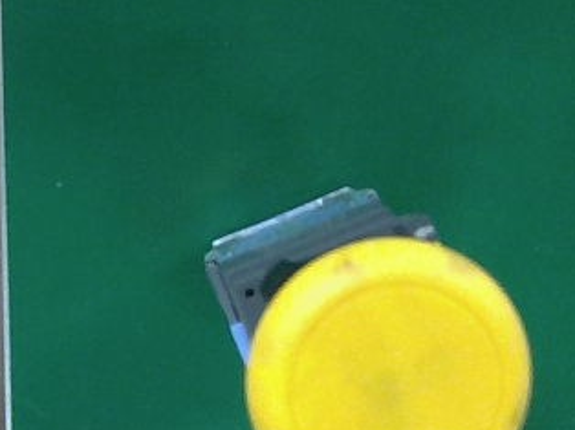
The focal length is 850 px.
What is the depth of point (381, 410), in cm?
13.8
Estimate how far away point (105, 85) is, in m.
0.176
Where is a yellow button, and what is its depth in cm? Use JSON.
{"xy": [390, 368], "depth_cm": 13.7}
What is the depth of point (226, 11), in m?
0.176
